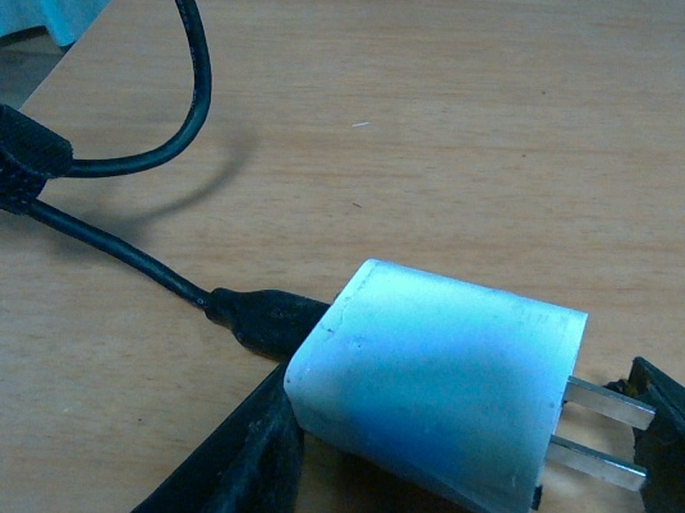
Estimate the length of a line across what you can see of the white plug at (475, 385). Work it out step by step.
True size ≈ 4.0 cm
Edges: (445, 497), (501, 291)
Size in pixels = √((501 - 445)² + (497 - 291)²) = 213 px
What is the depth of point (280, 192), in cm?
15.8
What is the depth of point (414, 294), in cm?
10.0
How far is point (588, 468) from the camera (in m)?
0.092
